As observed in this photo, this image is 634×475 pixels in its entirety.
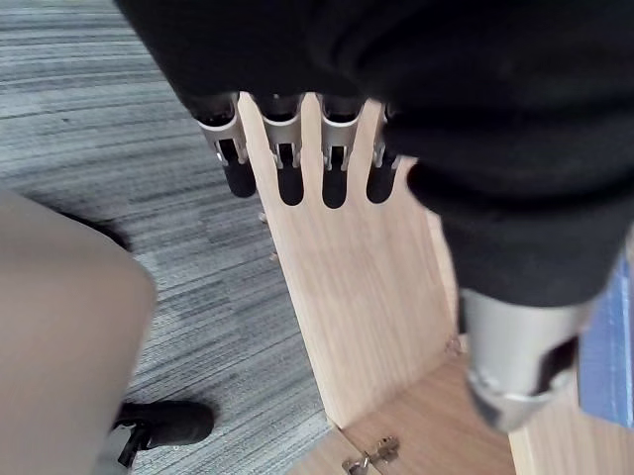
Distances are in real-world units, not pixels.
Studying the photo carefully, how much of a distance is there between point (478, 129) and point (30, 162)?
0.622 meters

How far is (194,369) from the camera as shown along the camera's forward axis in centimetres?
53.9

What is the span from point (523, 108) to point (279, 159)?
0.449ft

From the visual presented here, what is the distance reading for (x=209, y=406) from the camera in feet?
1.803

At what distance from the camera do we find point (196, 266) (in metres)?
0.545

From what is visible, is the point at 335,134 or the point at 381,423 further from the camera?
the point at 381,423

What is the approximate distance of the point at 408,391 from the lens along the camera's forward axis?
2.094 ft

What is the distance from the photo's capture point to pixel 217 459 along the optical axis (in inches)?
21.75

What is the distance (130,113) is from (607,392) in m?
0.699

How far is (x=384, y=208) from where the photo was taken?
0.648 meters

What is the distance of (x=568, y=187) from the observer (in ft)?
0.122

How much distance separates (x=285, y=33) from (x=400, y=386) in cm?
71.3

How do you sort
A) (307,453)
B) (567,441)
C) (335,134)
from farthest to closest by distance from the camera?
1. (307,453)
2. (567,441)
3. (335,134)

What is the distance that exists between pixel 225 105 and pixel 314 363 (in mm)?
591

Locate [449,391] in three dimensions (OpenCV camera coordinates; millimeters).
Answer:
(246, 290, 603)

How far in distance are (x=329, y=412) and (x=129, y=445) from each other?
357 mm

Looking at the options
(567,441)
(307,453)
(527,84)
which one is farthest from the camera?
(307,453)

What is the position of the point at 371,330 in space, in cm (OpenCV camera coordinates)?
(9.6, 17.5, 62.7)

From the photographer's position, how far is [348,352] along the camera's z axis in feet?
1.980

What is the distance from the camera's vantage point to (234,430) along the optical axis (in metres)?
0.567

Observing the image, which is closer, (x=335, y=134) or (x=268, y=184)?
(x=335, y=134)

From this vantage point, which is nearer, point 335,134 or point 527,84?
point 527,84

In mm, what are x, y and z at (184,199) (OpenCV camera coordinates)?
(-252, -84, 538)
